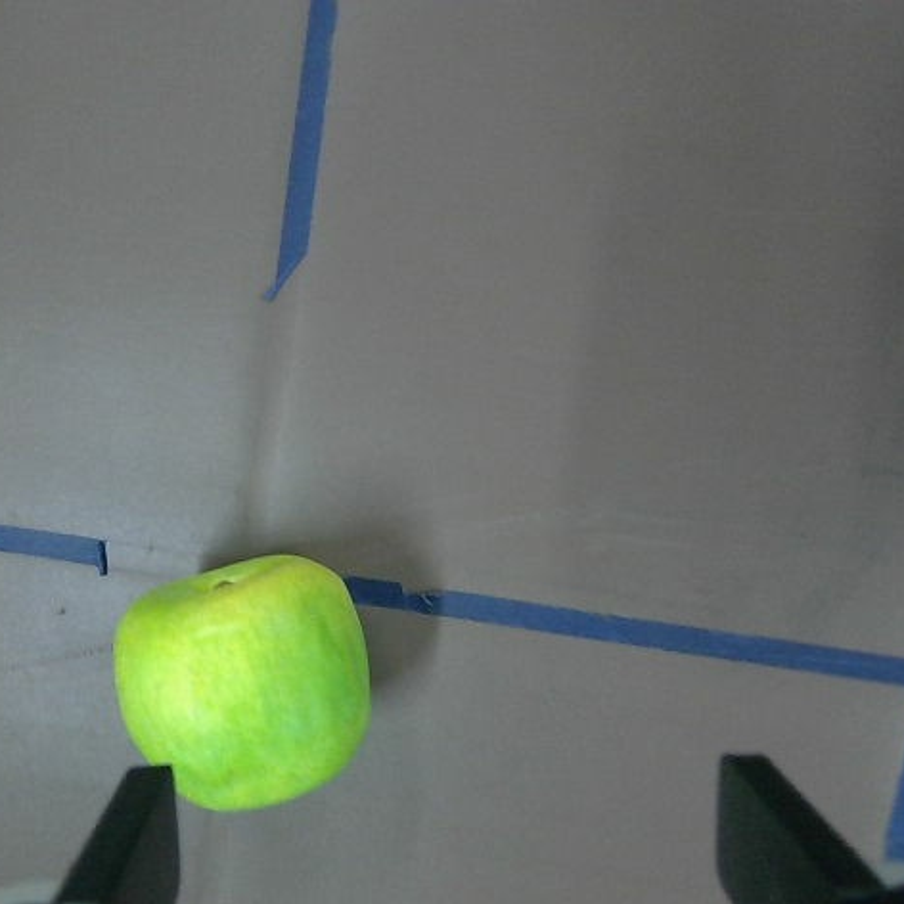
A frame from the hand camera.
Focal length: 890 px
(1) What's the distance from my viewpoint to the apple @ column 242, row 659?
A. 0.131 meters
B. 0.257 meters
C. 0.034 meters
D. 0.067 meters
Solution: B
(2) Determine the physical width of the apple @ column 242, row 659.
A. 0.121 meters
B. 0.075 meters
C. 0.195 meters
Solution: B
